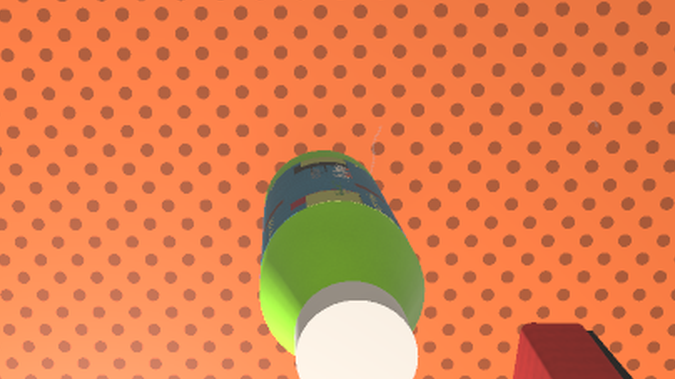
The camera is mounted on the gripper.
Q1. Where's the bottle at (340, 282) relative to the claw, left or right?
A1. right

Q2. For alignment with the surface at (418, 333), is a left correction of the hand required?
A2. No.

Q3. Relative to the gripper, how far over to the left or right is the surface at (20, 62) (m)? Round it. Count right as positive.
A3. -0.09

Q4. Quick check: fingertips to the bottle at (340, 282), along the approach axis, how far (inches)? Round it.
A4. 3

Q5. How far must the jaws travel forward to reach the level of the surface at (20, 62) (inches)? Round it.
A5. 9

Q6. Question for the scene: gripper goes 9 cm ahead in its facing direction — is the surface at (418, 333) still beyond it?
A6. Yes.

